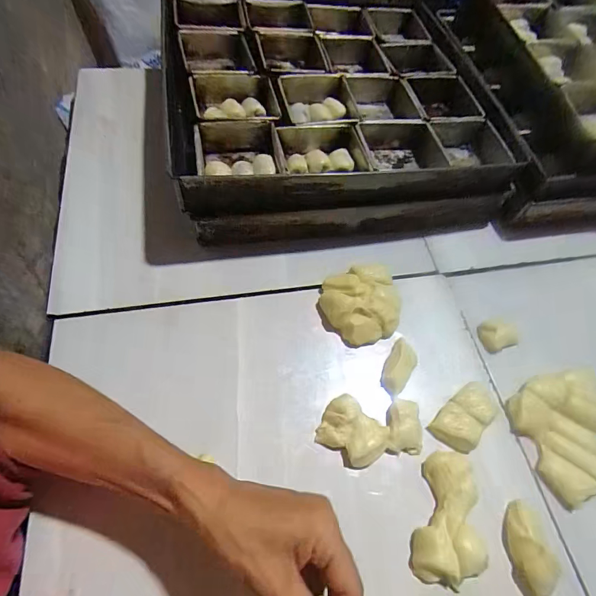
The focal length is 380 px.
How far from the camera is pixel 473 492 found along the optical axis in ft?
1.200

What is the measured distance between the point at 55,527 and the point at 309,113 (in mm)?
596

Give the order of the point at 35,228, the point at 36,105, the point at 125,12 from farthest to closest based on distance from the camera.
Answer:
the point at 125,12 → the point at 36,105 → the point at 35,228

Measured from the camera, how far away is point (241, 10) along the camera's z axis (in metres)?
0.664

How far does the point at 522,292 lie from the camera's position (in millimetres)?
582

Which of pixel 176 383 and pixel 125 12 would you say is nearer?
pixel 176 383

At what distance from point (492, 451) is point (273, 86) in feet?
1.819

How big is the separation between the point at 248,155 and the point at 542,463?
0.503m

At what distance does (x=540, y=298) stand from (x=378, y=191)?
31.5 centimetres

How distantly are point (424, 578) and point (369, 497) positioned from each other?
8.1cm

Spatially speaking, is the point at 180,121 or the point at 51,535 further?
the point at 180,121

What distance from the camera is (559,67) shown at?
0.612 meters

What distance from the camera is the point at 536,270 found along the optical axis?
1.858 ft

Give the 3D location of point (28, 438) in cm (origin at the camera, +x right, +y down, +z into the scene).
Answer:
(-19.9, 10.4, 28.1)

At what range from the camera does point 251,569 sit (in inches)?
9.14

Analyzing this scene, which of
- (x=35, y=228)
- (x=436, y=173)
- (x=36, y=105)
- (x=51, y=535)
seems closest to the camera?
(x=51, y=535)

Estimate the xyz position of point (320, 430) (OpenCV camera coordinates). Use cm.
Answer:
(2.5, 14.1, 39.9)

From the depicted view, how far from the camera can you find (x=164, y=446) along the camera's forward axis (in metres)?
0.283

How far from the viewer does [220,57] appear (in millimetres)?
657

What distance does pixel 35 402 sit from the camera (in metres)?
0.281

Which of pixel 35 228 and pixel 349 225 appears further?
pixel 35 228

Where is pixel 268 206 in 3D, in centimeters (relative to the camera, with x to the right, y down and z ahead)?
(-3.5, -11.0, 46.1)

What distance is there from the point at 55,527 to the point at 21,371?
0.509 feet
